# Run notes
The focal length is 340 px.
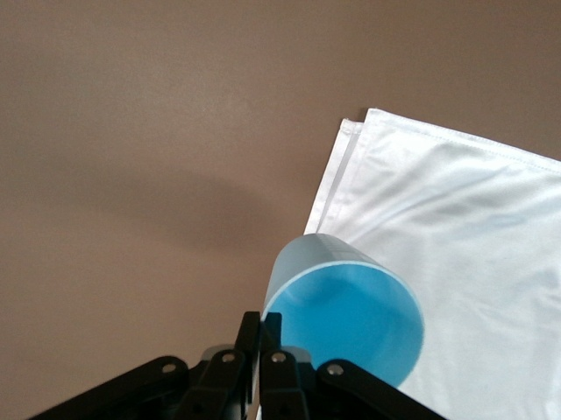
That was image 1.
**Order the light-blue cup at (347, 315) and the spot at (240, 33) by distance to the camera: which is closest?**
light-blue cup at (347, 315)

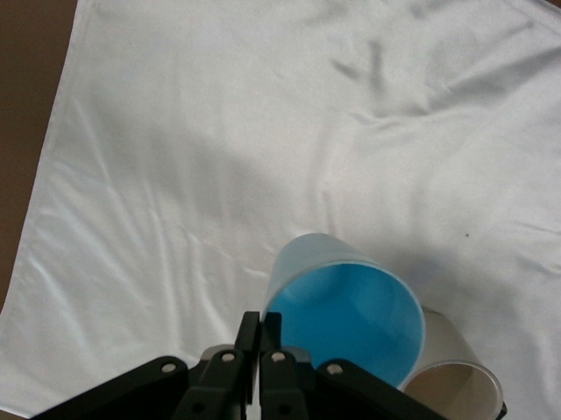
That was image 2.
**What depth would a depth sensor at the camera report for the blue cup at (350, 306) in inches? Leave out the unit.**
9

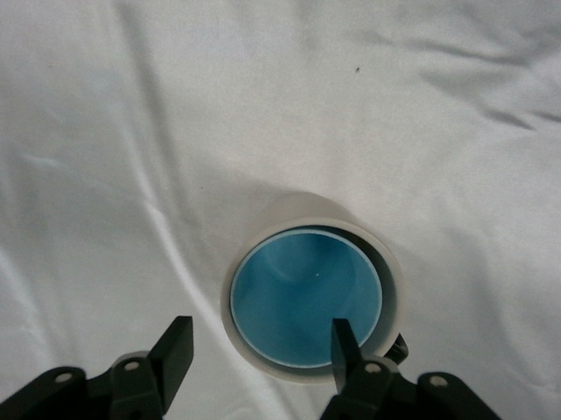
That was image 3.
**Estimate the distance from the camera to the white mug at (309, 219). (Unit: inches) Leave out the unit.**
7

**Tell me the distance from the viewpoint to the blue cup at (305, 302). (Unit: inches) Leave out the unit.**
9

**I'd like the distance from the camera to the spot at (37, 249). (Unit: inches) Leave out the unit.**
10

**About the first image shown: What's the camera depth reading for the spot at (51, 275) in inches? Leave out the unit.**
14

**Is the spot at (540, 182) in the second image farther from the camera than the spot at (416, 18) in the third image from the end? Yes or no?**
Yes.

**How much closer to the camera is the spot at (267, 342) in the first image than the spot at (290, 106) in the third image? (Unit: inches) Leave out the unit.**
4

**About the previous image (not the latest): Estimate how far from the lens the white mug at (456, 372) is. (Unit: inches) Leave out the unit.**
14

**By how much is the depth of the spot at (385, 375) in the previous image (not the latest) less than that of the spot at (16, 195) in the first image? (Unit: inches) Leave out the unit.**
6

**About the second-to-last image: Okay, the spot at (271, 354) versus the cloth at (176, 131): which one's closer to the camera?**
spot at (271, 354)

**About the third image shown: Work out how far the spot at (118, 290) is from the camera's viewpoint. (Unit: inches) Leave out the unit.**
10

